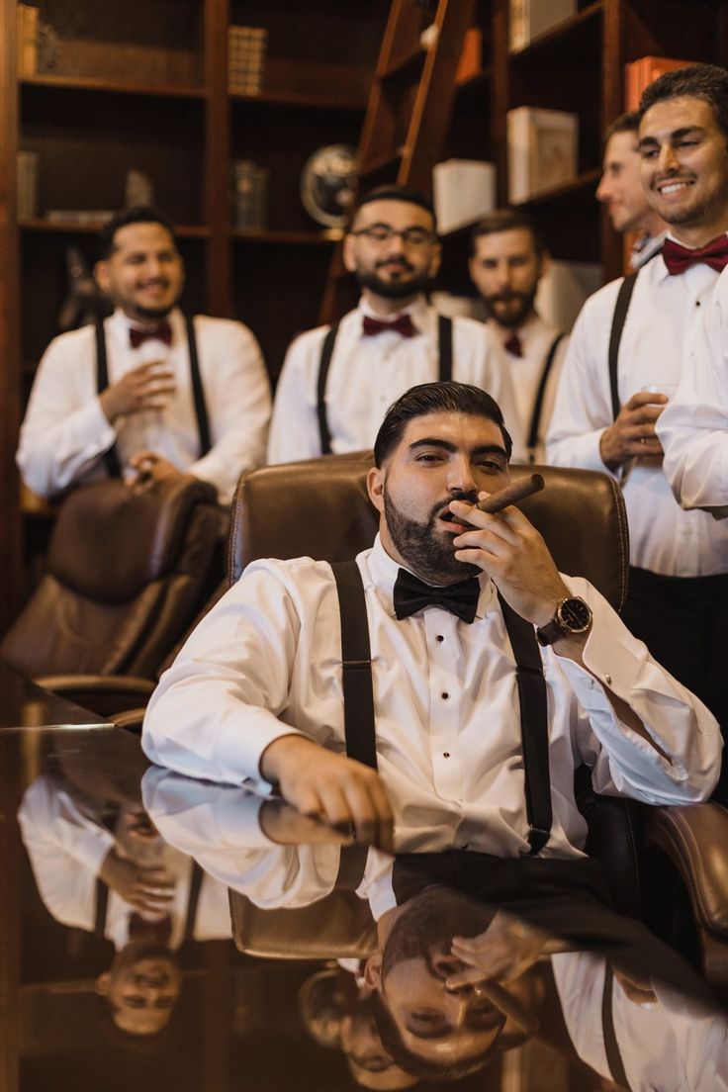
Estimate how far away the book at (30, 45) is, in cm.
485.9
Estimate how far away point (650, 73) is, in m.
3.41
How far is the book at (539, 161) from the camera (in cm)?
410.5
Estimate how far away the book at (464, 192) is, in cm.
432.8
